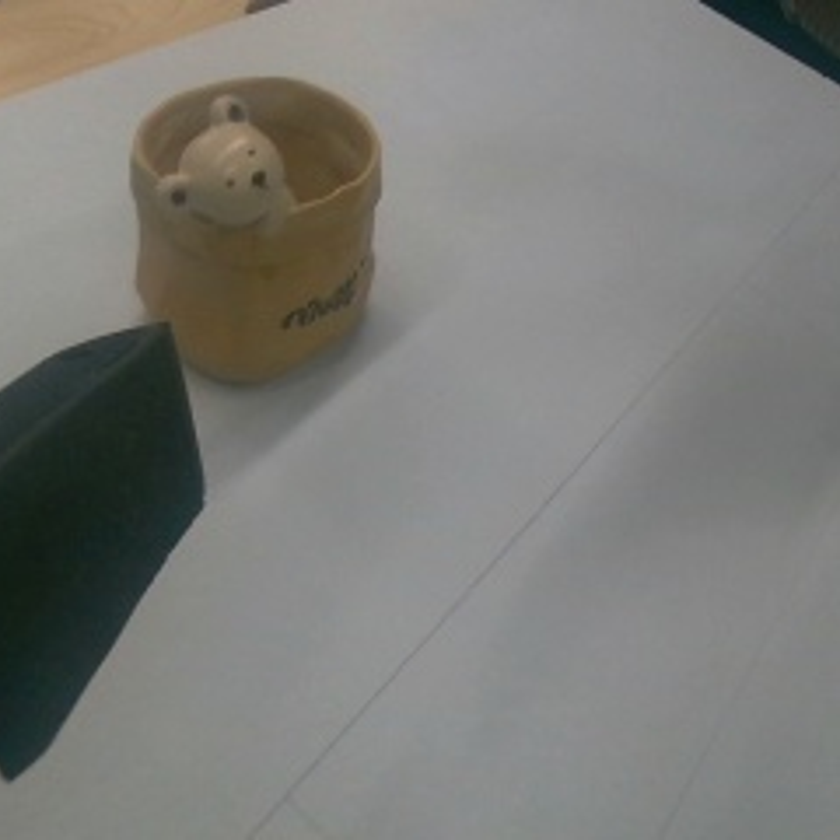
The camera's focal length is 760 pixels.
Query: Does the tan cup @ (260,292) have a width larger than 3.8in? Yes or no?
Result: No
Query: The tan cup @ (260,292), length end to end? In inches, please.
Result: 4.1
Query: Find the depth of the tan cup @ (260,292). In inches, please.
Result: 9.6
